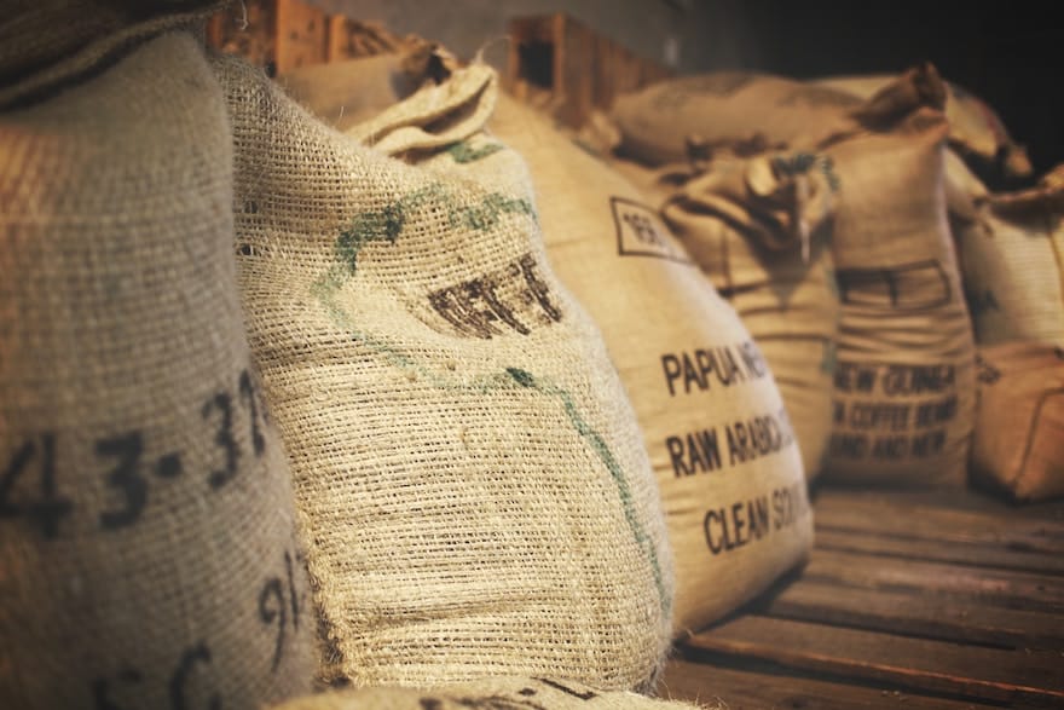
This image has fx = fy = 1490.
Estimate how far from the lens the sack in background at (443, 407) is. I need it in feet. Roughly is fine. Tell me briefly. -> 5 ft or so.
The wooden crate at (572, 67) is less than 8.6 ft from camera, true? True or false? -> False.
Distance of the spot at (548, 335) from the lens in feet? Roughly is fine. Tell me briefly. -> 6 ft.
please estimate depth for the spot at (360, 474)
I need it in feet. Roughly is fine. Tell me briefly. -> It's about 5 ft away.
Which is closer: the spot at (594, 218), the spot at (601, 496)? Tell me briefly. -> The spot at (601, 496), by the look of it.
